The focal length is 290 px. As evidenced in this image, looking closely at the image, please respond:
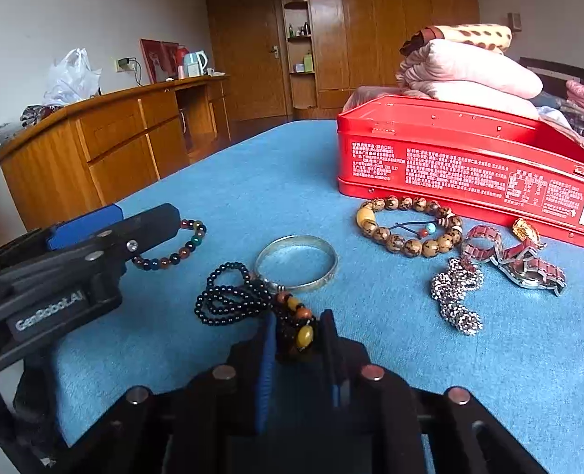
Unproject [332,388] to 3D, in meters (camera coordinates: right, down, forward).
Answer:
(0.011, 0.042, 0.071)

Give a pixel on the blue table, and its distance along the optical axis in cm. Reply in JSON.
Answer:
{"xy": [506, 364], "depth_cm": 9.0}

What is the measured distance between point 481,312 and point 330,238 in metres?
0.105

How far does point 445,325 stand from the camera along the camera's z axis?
116mm

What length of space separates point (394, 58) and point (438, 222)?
11.695ft

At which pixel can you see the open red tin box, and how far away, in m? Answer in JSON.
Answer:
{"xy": [474, 165], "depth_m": 0.170}

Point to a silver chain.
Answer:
(458,297)

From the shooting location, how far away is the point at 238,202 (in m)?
0.252

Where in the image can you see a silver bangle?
[298, 262]

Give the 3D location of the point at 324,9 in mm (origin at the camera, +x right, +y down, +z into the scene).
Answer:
(347, -2644, 2503)

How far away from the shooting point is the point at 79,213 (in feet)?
2.331

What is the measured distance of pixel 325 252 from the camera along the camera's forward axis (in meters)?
0.176

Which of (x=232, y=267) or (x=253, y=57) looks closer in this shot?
(x=232, y=267)

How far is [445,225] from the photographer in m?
0.174

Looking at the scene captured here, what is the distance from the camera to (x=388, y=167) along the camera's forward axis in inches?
8.14

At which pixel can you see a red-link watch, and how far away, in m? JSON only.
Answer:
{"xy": [520, 262], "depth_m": 0.130}

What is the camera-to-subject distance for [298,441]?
0.270 ft

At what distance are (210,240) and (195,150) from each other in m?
1.448

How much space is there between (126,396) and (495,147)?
236mm

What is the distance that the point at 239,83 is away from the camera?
3.485 meters

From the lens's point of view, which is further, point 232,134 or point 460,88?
point 232,134

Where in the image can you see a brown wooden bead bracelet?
(409,232)

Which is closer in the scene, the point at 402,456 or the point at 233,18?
the point at 402,456
